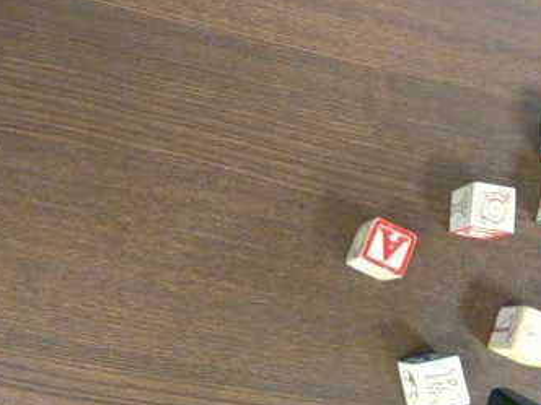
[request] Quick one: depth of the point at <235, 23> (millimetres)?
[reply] 395 mm
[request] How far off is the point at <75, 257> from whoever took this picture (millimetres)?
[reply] 335 mm
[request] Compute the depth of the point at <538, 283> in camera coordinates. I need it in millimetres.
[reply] 389 mm
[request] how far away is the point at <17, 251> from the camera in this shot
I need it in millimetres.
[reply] 329 mm
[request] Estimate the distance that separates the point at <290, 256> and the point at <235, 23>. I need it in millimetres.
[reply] 176 mm
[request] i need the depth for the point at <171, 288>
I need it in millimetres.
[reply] 342 mm
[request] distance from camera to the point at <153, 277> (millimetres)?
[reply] 341 mm
